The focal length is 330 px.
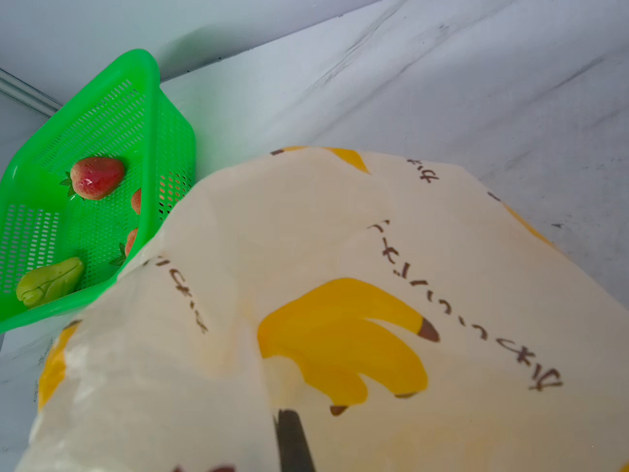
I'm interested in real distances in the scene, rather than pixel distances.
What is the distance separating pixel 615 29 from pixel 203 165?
0.368m

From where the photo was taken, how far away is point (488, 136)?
25.9cm

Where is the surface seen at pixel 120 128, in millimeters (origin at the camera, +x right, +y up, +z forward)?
(-267, 138, 419)

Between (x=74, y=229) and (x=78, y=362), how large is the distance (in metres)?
0.533

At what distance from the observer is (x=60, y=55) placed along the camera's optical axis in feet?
1.608

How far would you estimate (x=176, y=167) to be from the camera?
1.111 ft

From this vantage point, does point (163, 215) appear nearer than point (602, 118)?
No

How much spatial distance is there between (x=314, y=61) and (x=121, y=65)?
0.217 metres

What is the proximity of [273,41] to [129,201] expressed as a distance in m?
0.278

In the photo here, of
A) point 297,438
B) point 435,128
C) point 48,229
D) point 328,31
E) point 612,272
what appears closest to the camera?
point 297,438

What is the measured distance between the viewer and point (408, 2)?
32.0 cm

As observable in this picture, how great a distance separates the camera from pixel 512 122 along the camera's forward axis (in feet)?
0.834

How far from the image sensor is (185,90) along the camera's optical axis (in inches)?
17.65

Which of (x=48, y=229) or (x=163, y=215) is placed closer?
(x=163, y=215)

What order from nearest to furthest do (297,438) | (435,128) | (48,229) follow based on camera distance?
(297,438) < (435,128) < (48,229)

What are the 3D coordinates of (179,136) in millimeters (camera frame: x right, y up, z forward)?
(-155, 106, 357)

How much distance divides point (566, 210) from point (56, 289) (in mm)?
562

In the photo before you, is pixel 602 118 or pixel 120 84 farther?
pixel 120 84

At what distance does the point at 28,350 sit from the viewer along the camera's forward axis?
48.2 centimetres

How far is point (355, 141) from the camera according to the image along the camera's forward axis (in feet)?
1.002

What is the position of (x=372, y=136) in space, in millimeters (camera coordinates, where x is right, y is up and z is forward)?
(49, 83, 300)

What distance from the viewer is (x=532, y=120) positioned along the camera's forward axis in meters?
0.250
